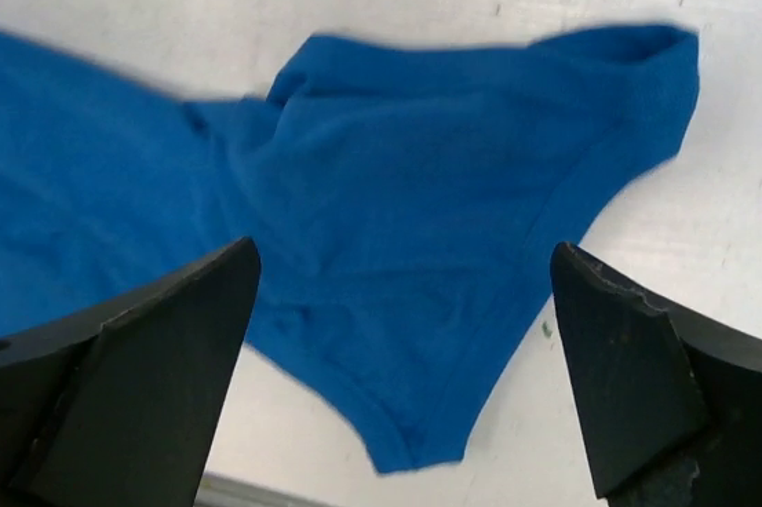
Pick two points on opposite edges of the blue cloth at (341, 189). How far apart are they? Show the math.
Physical size ≈ 21.0 cm
Endpoints: (340, 38), (343, 415)
Apparent size = √((343 - 340)² + (415 - 38)²) = 377 px
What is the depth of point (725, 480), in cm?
6.4
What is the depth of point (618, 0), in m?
0.244
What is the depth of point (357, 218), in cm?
26.2
